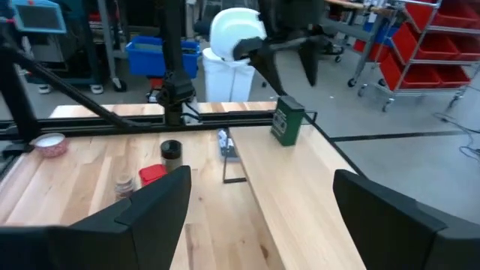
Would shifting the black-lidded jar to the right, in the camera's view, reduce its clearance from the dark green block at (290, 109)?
Yes
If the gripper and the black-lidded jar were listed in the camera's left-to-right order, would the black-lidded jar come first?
Yes
